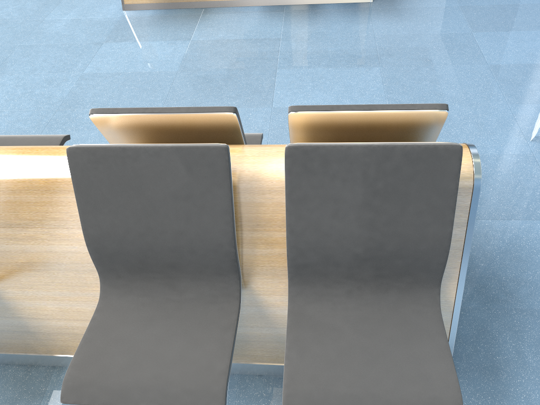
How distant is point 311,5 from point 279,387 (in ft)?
11.3

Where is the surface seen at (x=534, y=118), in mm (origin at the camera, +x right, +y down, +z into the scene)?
(1578, -499, 2790)

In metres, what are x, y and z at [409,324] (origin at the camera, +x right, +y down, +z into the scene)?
(0.44, 0.38, 1.47)

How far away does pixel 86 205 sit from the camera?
57.3 inches

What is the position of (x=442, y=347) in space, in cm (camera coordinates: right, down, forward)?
(52, 43, 140)

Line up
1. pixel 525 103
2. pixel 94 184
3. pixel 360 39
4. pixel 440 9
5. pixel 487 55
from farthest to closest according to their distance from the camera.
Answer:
pixel 440 9 → pixel 360 39 → pixel 487 55 → pixel 525 103 → pixel 94 184

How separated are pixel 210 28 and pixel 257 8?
524 millimetres

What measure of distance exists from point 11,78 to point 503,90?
139 inches

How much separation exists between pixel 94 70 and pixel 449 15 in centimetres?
287

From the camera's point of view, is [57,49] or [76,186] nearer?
[76,186]

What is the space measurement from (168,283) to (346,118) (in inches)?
31.7

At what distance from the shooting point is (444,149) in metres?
1.28

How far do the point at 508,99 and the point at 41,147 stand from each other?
2.70 m

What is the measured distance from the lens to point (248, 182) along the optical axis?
1450mm

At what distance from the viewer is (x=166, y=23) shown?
13.4ft

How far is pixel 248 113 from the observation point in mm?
3023

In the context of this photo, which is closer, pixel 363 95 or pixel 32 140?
pixel 32 140

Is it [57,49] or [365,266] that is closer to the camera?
[365,266]

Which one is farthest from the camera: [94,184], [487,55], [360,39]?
[360,39]

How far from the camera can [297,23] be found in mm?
3908

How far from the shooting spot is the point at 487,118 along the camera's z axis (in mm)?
2822

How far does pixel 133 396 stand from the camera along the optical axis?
4.44ft

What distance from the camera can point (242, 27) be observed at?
3.93 meters
